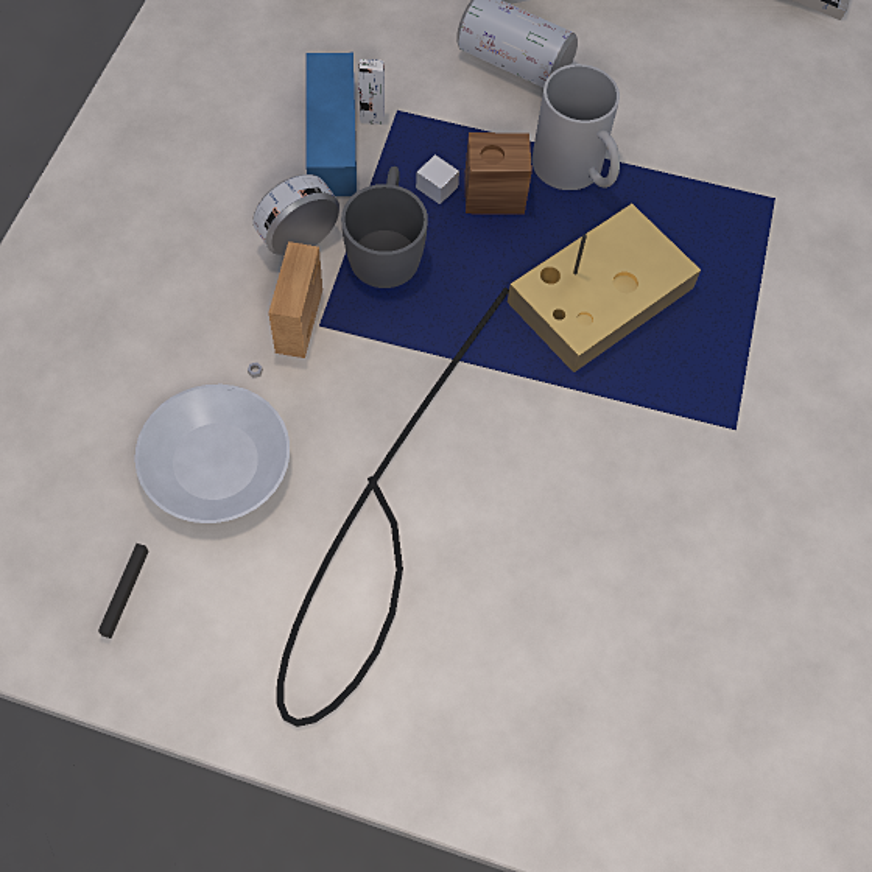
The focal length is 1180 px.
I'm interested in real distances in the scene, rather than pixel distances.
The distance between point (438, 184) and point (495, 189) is 62 mm.
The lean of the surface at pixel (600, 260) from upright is 90 deg.
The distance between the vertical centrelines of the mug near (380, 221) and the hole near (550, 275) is 171 mm.
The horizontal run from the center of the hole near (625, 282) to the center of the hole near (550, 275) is 75 mm.
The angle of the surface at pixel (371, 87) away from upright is 0 deg.
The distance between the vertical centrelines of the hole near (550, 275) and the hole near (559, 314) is 46 mm.
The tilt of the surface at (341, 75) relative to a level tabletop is 0 deg.
